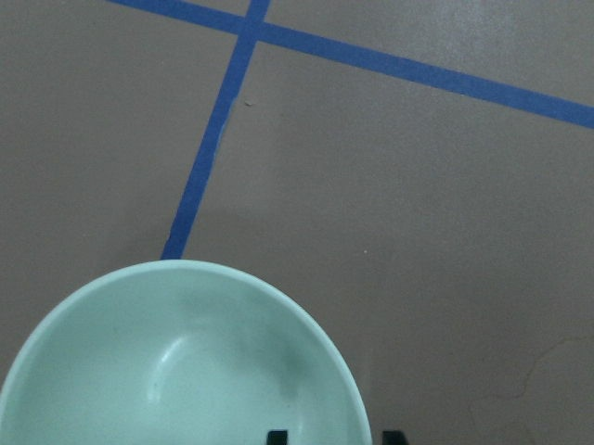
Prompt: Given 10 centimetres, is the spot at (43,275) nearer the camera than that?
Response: no

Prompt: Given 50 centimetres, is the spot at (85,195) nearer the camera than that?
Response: yes

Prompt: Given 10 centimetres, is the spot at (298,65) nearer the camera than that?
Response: no

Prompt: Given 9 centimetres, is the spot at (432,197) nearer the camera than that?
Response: no

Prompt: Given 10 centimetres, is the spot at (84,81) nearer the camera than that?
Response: no

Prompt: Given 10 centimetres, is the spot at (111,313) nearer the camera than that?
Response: no

